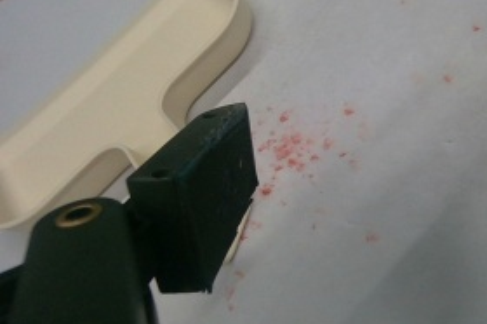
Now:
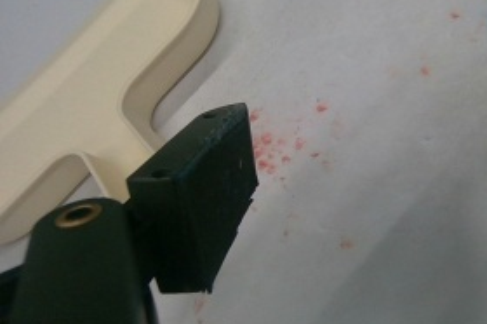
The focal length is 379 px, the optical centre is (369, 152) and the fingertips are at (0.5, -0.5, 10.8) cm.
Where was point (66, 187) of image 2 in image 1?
[109, 177]
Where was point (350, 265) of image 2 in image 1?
[374, 257]
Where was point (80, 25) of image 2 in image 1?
[120, 30]
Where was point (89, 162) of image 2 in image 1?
[131, 156]
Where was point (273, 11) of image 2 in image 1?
[304, 20]
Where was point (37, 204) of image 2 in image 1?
[83, 191]
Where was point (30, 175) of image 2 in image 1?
[72, 166]
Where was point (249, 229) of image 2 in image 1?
[279, 222]
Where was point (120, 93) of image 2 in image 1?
[160, 92]
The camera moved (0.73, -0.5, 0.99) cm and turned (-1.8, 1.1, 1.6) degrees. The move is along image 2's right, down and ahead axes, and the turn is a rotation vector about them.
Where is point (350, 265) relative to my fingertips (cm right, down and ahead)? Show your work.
Match in image 1: (374, 257)
Lens distortion: small
Without the rotation = (374, 257) rotated by (1.8, -1.1, -1.6) degrees = (369, 244)
Disparity in y = 244 - 265 = -21 px
Pixels from centre = 244 - 152 = 92 px
Depth = (focal length * move down - pixels from centre * move ahead) / disparity = (379 * (-0.5) - 92 * 0.99) / (-21) = (-189.5 - 91.08) / (-21) = -280.58 / (-21) = 13.4 cm
Right of the camera = (x - centre x) * depth / focal length = (350 - 369) * 13.4 / 379 = -0.7 cm
Down from the camera = (y - centre y) * depth / focal length = (265 - 152) * 13.4 / 379 = 4.0 cm
Offset = (right, down, depth) - fingertips = (-0.7, 4.0, 13.4) - (0.5, -0.5, 10.8) = (-1.2, 4.5, 2.6) cm
Is that point where the fingertips would close? no
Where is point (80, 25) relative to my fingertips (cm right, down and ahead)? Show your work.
Match in image 1: (120, 30)
Lens distortion: small
Without the rotation = (120, 30) rotated by (1.8, -1.1, -1.6) degrees = (103, 22)
Disparity in x = 103 - 80 = 23 px
Pixels from centre = 103 - 369 = -266 px
Depth = (focal length * move right - pixels from centre * move ahead) / disparity = (379 * 0.73 - (-266) * 0.99) / 23 = (276.67 - (-263.34)) / 23 = 540.01 / 23 = 23.5 cm
Right of the camera: about -18.1 cm
Down from the camera: about -8.0 cm
Offset = (right, down, depth) - fingertips = (-18.1, -8.0, 23.5) - (0.5, -0.5, 10.8) = (-18.6, -7.5, 12.7) cm
Is that point where the fingertips would close? no
